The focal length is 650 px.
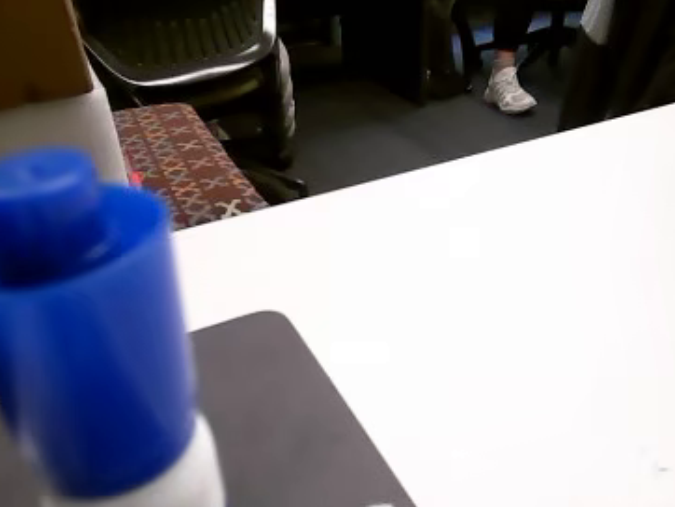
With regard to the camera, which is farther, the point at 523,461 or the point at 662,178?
the point at 662,178

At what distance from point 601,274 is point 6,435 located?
208 millimetres

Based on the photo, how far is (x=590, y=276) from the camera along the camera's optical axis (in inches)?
9.60

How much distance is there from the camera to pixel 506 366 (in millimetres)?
206

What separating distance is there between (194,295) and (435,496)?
0.121 metres

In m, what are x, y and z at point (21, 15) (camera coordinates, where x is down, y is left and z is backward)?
(-0.189, 0.251, -0.507)

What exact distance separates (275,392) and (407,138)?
2.071 metres

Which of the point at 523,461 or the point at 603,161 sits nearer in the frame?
the point at 523,461

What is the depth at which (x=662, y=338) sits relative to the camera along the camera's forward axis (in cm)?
21.4

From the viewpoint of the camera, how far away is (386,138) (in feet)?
7.274

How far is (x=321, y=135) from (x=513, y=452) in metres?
2.163

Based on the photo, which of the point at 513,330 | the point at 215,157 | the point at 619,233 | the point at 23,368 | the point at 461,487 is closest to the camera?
the point at 23,368

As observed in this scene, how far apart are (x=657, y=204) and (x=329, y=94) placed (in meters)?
2.467

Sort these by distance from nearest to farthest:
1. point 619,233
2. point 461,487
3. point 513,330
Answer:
1. point 461,487
2. point 513,330
3. point 619,233

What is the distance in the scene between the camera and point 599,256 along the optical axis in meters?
0.256

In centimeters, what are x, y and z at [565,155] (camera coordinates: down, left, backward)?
(-5.0, -11.7, -33.3)

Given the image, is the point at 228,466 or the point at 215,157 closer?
the point at 228,466

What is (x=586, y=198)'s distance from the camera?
29.4 centimetres

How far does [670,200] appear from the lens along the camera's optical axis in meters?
0.289

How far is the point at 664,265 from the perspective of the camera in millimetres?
247

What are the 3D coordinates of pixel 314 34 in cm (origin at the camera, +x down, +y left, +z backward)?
(-98.3, 10.5, -287.2)

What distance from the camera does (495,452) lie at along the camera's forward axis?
178mm

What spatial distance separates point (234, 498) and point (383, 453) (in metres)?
0.042
